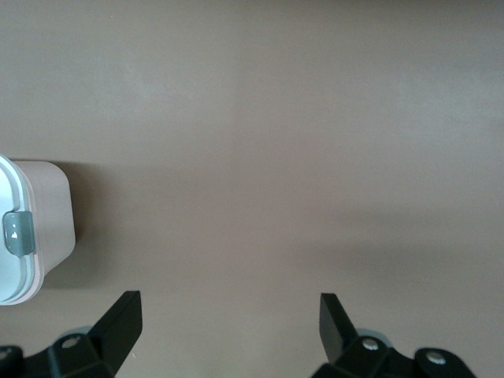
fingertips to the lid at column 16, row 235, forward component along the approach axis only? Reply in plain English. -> Along the gripper's pointing direction, the lid at column 16, row 235 lies ahead of the fingertips by 0.270m.
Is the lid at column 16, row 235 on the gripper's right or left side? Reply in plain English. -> The lid at column 16, row 235 lies to the gripper's left.
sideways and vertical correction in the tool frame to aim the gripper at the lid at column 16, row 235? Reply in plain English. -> The alignment correction needed for the lid at column 16, row 235 in the gripper frame is 0.327m to the left and 0.037m down.
